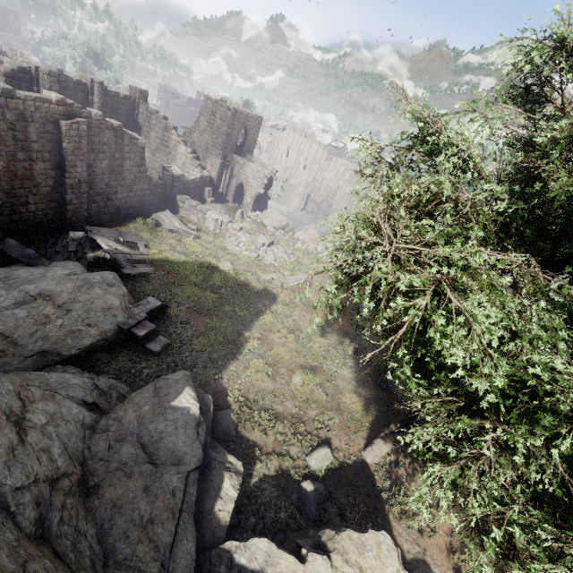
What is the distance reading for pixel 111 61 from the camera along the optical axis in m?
72.5

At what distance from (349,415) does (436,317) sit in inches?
391

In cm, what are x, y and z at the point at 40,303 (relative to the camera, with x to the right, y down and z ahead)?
(-926, 66, 1080)

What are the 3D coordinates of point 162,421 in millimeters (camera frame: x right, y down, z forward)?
(-3638, 3954, 8406)

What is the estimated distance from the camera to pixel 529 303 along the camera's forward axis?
179 inches

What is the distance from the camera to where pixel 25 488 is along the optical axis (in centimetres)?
521

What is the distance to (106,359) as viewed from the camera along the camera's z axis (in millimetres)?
11328

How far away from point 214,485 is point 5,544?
4.62m

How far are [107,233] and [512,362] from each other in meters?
19.8

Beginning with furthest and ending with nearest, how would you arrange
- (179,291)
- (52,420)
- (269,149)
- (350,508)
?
(269,149), (179,291), (350,508), (52,420)

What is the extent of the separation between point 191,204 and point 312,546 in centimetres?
2481

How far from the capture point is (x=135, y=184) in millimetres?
21859

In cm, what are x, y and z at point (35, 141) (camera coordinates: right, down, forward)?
(-1287, -746, 1469)

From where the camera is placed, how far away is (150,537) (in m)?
5.98

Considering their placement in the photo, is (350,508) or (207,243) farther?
(207,243)

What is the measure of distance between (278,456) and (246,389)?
9.84 ft

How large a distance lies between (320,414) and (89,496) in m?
7.94

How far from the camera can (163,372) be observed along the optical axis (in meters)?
11.6

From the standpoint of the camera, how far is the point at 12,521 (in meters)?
4.65

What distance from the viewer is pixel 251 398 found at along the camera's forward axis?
11.7m

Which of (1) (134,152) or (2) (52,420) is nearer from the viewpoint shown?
(2) (52,420)

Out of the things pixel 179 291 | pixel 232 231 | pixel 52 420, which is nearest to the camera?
pixel 52 420

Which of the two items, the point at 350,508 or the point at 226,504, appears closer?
the point at 226,504
